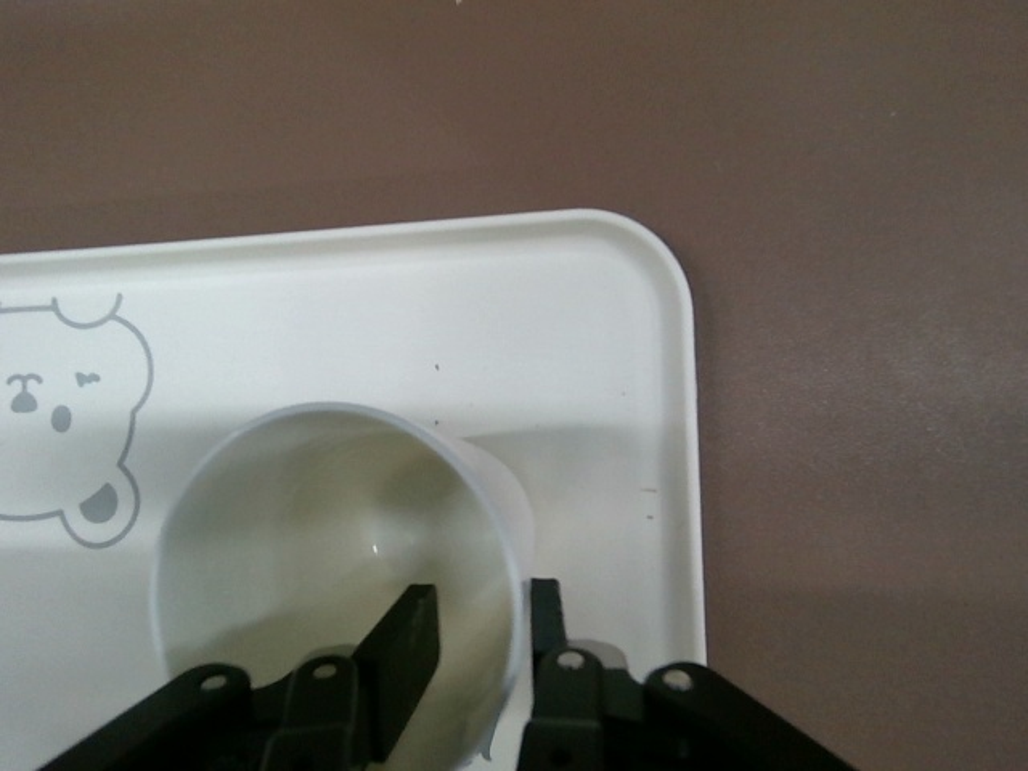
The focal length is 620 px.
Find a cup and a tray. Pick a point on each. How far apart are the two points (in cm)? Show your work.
Cup: at (326, 506), depth ≈ 18.0 cm
Tray: at (526, 333), depth ≈ 19.8 cm
Offset in the image plane ≈ 7.8 cm
Depth offset = 19.8 - 18.0 = 1.8 cm
Distance = √(offset in the image plane² + depth offset²) = √(7.8² + 1.8²) = 8.0 cm
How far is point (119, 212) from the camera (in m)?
0.227
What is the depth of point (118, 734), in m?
0.098
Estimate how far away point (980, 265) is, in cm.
18.3
